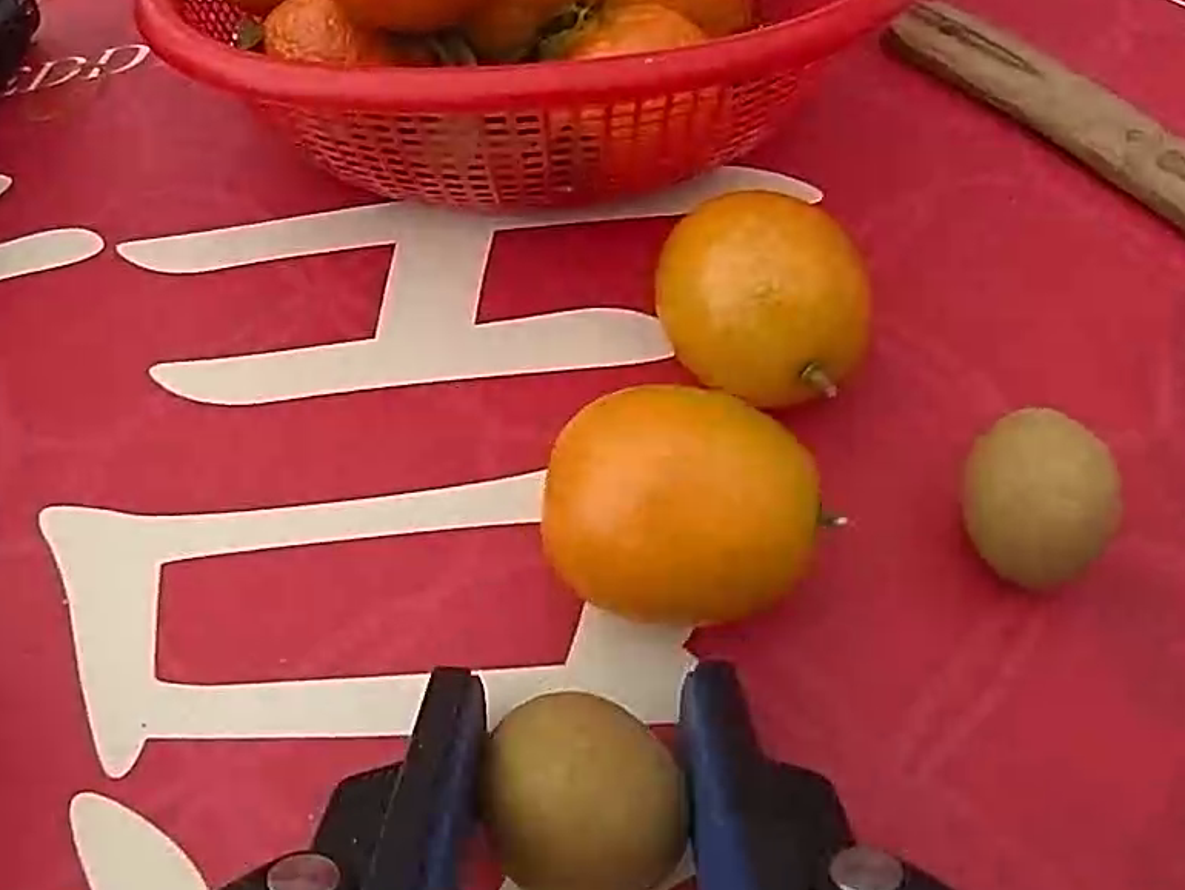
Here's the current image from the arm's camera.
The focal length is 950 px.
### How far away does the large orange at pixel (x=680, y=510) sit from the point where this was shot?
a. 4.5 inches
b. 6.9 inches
a

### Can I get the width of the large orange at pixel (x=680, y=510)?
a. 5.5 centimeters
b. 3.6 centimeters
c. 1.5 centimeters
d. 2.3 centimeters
b

